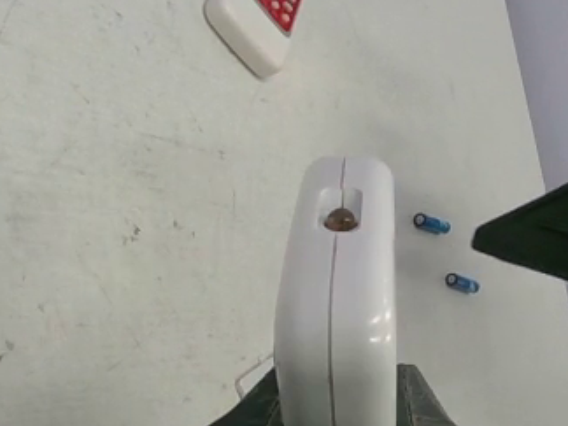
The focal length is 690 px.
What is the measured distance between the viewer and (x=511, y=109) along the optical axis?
0.793m

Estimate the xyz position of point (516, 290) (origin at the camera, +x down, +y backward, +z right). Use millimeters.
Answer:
(75, -655, 228)

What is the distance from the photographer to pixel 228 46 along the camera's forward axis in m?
0.403

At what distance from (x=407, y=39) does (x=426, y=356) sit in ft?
0.920

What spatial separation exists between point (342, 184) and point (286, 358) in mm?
35

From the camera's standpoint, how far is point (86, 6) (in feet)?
1.087

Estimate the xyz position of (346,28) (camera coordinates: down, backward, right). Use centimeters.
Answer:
(-13.4, -52.2, 4.7)

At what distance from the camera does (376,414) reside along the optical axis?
93 mm

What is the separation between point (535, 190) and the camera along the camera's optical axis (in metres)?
0.789

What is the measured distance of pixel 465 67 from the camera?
707mm

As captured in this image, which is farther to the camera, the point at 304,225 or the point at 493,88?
the point at 493,88

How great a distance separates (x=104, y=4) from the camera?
1.112ft

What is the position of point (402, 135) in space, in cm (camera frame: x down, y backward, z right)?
(-6.1, -54.8, 9.4)

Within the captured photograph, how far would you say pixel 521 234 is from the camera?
0.341 m

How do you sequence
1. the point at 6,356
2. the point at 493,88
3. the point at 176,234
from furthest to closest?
the point at 493,88 > the point at 176,234 > the point at 6,356

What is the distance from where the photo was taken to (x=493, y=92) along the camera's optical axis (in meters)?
0.755

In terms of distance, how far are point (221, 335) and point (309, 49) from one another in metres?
0.221

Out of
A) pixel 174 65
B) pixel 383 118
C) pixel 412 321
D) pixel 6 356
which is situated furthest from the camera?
pixel 383 118

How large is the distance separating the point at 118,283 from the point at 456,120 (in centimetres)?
43.5

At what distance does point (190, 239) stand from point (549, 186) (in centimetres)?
64.6

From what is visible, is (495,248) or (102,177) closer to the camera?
(102,177)

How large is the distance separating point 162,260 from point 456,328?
292mm

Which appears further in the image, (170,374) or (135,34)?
(135,34)
